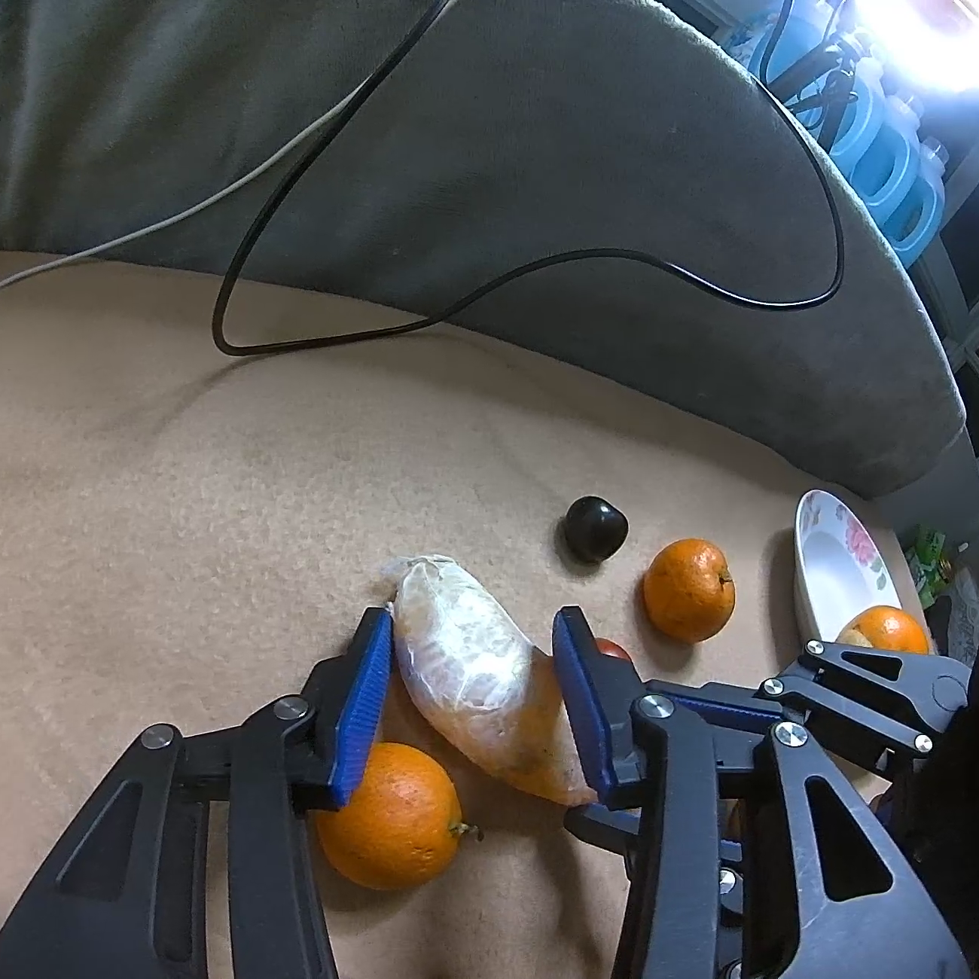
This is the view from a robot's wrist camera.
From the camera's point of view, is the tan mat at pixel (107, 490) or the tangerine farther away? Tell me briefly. The tangerine is more distant.
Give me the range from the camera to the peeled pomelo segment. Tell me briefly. Roughly 4.3 inches from the viewpoint.
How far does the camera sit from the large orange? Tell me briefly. 3.1 inches, roughly.
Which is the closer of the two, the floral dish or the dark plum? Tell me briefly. The dark plum, I think.
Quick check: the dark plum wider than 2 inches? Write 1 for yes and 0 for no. 0
